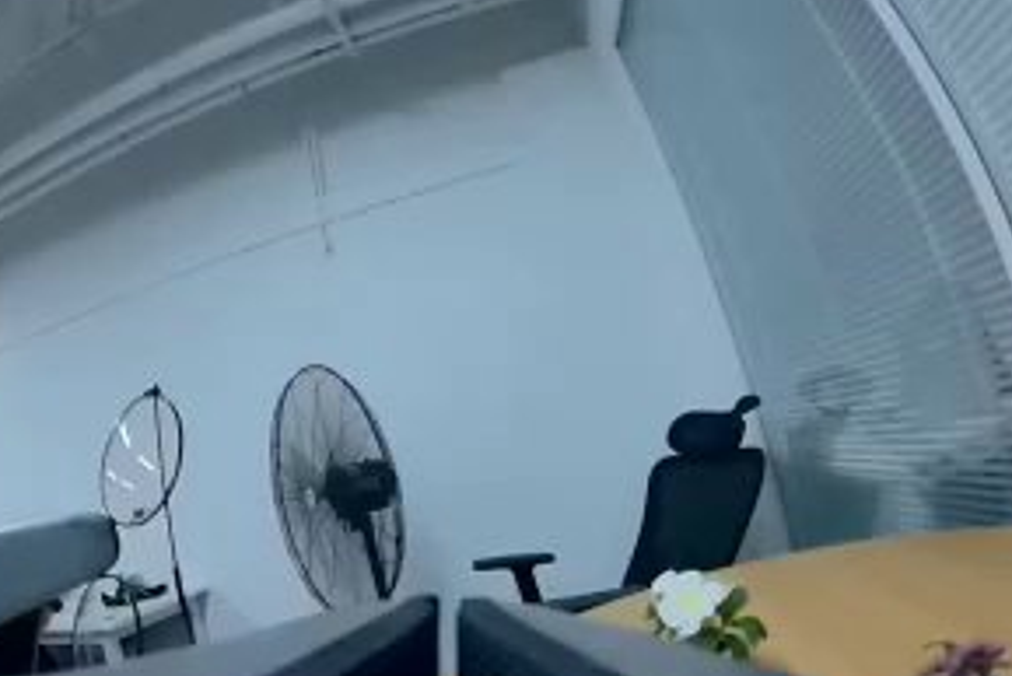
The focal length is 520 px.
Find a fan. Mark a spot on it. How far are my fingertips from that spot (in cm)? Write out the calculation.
Where the fingertips would meet: pixel (424, 583), depth ≈ 10.7 cm
Fan: pixel (337, 495), depth ≈ 155.1 cm
Ahead = object depth - fingertip depth = 155.1 - 10.7 = 144.4 cm
Right of the fingertips ≈ -35.8 cm
Down from the fingertips ≈ 43.5 cm
Total distance = √(ahead² + right² + down²) = √(144.4² + (-35.8)² + 43.5²) = 155.0 cm
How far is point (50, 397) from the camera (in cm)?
232.2
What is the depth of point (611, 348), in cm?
188.1
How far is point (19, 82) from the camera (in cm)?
216.9
